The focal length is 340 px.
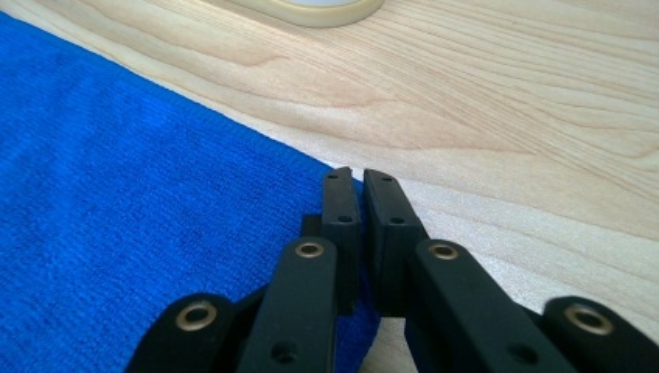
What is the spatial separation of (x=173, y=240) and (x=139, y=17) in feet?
0.42

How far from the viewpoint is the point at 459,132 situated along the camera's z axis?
130 millimetres

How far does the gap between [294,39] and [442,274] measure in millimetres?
134

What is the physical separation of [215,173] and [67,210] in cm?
5.3

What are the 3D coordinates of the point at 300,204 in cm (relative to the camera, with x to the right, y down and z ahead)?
(-0.8, 0.5, 9.9)

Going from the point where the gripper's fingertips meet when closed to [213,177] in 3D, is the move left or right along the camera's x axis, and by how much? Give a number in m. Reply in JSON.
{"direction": "left", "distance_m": 0.051}

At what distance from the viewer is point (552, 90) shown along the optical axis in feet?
0.45

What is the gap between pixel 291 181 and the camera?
0.11 m

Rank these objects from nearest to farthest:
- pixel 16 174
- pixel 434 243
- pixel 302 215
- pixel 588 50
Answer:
pixel 434 243, pixel 302 215, pixel 16 174, pixel 588 50

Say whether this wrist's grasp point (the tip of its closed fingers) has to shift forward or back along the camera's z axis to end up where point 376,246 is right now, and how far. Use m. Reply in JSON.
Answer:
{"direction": "back", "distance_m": 0.033}

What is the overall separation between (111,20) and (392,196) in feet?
0.58

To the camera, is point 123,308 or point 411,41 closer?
point 123,308

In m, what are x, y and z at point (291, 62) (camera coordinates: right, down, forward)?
(-0.017, -0.055, 0.151)

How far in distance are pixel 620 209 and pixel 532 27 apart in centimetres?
9.4

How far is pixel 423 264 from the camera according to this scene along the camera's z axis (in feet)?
0.22

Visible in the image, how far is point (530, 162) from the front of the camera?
12.3 centimetres

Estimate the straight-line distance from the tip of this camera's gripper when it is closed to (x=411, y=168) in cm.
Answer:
2.7

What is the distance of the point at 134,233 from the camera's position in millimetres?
114

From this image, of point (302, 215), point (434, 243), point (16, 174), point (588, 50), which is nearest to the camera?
point (434, 243)

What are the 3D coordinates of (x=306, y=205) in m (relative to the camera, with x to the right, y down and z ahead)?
(-0.006, 0.006, 0.099)

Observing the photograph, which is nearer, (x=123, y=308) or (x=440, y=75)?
(x=123, y=308)

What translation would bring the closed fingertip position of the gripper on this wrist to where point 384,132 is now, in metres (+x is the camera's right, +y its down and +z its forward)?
(0.013, -0.027, 0.019)

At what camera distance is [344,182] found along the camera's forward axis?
0.09 metres

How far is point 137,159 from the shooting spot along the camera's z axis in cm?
12.8

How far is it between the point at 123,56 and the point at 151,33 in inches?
0.73

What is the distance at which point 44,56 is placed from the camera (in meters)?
0.16

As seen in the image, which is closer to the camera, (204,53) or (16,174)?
(16,174)
